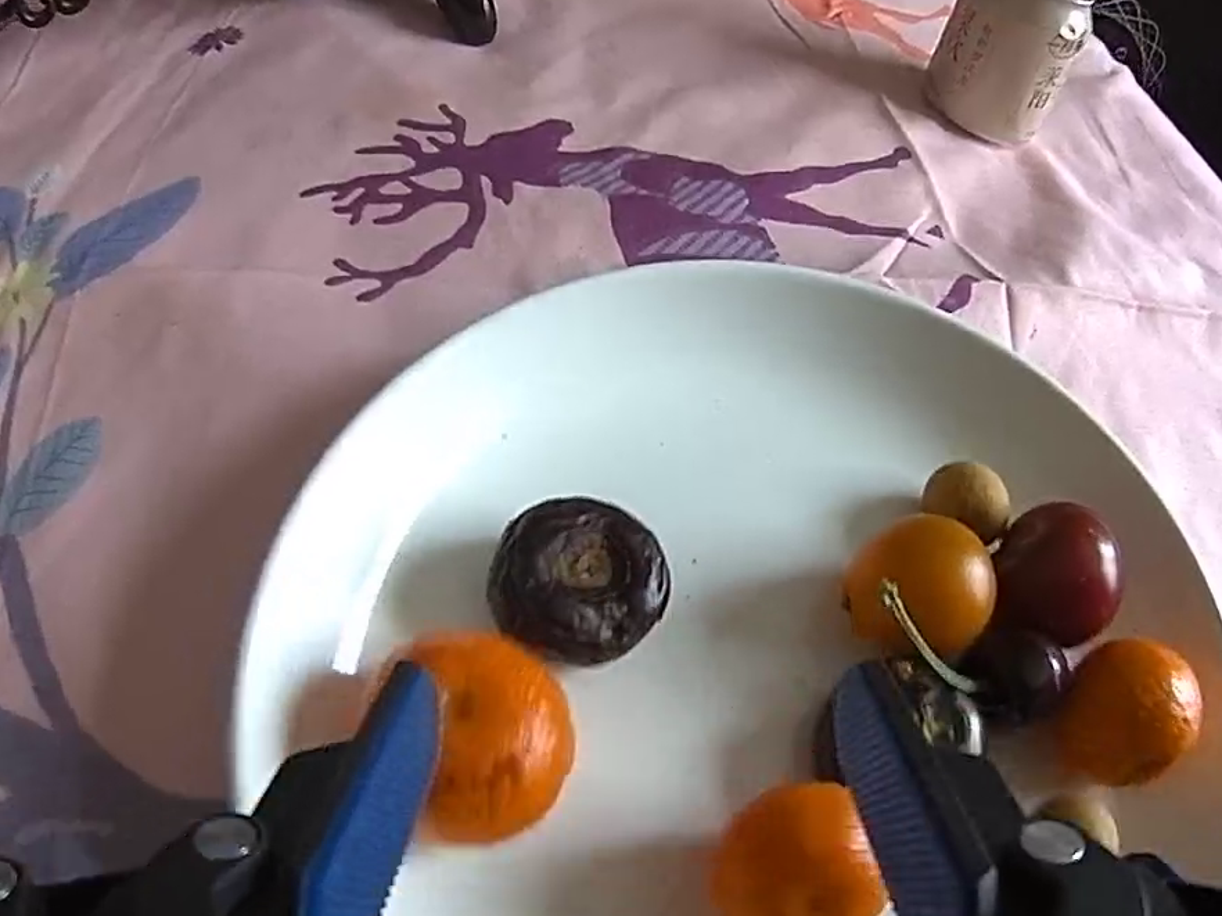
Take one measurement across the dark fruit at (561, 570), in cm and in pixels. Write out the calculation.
Physical size ≈ 4.0 cm
Endpoints: (500, 540), (659, 619)
Size in the image = √((659 - 500)² + (619 - 540)²) = 178 px
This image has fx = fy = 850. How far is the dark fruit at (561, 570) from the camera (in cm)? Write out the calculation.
Depth = focal length · physical size / size in the image = 850 · 4.0 / 178 = 19.1 cm
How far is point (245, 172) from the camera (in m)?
0.279
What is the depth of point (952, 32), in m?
0.350
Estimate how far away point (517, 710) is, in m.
0.157
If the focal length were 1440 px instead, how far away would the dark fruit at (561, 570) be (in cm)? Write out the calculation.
Depth = focal length · physical size / size in the image = 1440 · 4.0 / 178 = 32.4 cm
